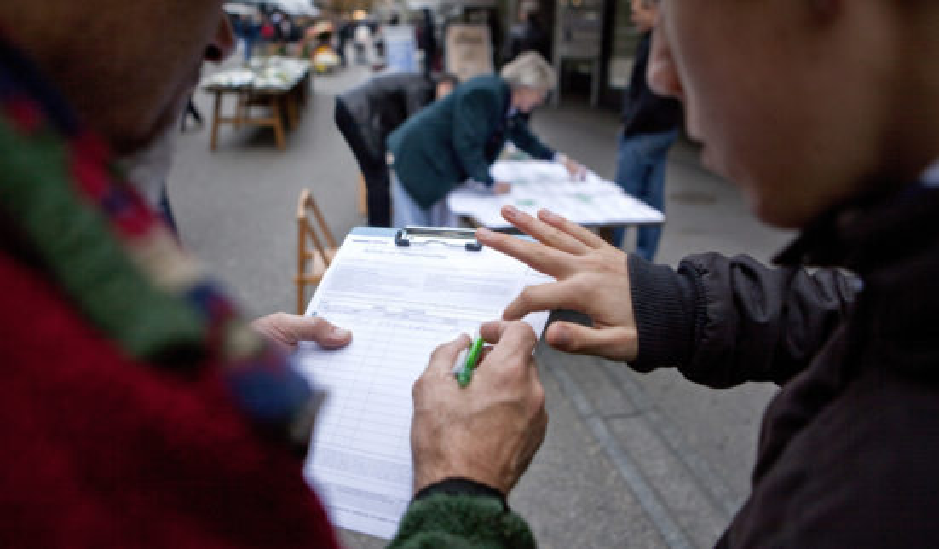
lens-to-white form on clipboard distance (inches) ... 22
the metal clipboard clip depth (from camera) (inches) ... 27
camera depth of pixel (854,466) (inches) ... 14
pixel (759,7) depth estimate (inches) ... 13
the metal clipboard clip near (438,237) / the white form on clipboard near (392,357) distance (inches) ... 6
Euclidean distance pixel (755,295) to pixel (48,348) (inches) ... 20
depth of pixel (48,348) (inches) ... 10
